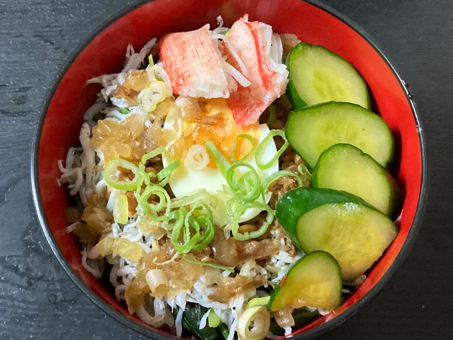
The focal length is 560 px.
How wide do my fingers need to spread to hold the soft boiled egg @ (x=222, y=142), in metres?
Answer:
Around 0.042 metres, I'd say.
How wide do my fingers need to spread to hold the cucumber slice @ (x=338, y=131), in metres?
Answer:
Around 0.026 metres, I'd say.
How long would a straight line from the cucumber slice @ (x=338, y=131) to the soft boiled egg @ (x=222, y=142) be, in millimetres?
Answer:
About 45 millimetres.
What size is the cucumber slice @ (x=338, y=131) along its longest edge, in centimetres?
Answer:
4.0 centimetres end to end.
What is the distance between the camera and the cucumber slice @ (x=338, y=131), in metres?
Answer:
Maybe 0.210 metres.
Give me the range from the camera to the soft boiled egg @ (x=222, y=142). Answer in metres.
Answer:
I'd estimate 0.222 metres.
